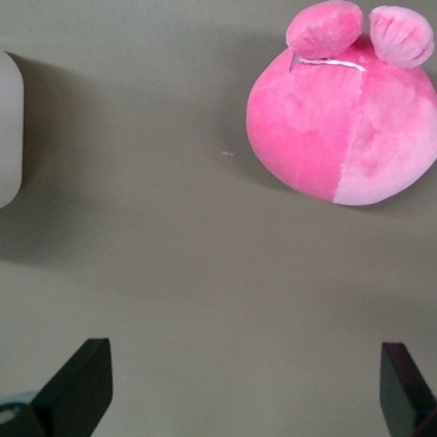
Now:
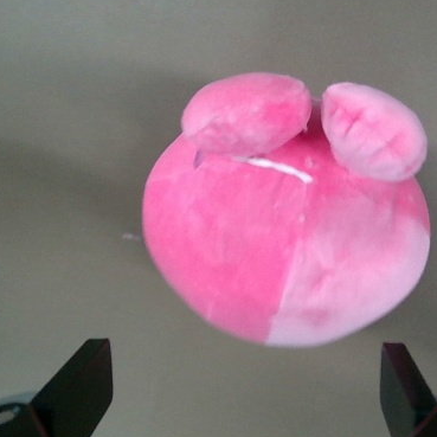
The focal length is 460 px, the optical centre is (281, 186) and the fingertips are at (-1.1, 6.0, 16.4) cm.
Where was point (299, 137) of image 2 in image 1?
[355, 46]
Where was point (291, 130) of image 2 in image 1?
[353, 33]
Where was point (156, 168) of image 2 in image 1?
[257, 85]
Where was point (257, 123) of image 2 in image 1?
[334, 26]
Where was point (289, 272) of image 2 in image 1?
[353, 128]
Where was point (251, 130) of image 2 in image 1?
[331, 31]
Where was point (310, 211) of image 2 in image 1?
[365, 87]
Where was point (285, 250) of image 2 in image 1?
[350, 113]
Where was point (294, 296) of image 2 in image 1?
[356, 147]
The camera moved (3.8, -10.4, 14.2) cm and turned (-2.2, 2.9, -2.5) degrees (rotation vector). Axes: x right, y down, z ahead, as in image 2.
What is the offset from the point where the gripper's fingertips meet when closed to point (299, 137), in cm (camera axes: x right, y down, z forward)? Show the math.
Match in image 1: (355, 46)
Lens distortion: small
Corrected for the turn = (355, 46) rotated by (2.2, -2.9, 2.5) degrees = (338, 30)
Parallax in y = 30 - 137 = -107 px
Pixels from centre = 30 - 186 = -156 px
Depth = (focal length × move down - pixels from centre × move ahead) / parallax = (460 × (-10.4) - (-156) × 14.2) / (-107) = (-4784 - (-2215.2)) / (-107) = -2568.8 / (-107) = 24.0 cm
Right of the camera = (x - centre x) × depth / focal length = (299 - 281) × 24.0 / 460 = 0.9 cm
Down from the camera = (y - centre y) × depth / focal length = (137 - 186) × 24.0 / 460 = -2.6 cm
Offset = (right, down, depth) - fingertips = (0.9, -2.6, 24.0) - (-1.1, 6.0, 16.4) = (2.0, -8.6, 7.6) cm
Between the fingers? no
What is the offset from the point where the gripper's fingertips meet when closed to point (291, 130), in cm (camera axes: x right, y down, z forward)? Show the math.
Match in image 1: (353, 33)
Lens distortion: small
Corrected for the turn = (353, 33) rotated by (2.2, -2.9, 2.5) degrees = (337, 17)
Parallax in y = 17 - 130 = -113 px
Pixels from centre = 17 - 186 = -169 px
Depth = (focal length × move down - pixels from centre × move ahead) / parallax = (460 × (-10.4) - (-169) × 14.2) / (-113) = (-4784 - (-2399.8)) / (-113) = -2384.2 / (-113) = 21.1 cm
Right of the camera = (x - centre x) × depth / focal length = (291 - 281) × 21.1 / 460 = 0.5 cm
Down from the camera = (y - centre y) × depth / focal length = (130 - 186) × 21.1 / 460 = -2.6 cm
Offset = (right, down, depth) - fingertips = (0.5, -2.6, 21.1) - (-1.1, 6.0, 16.4) = (1.6, -8.6, 4.7) cm
Between the fingers? no
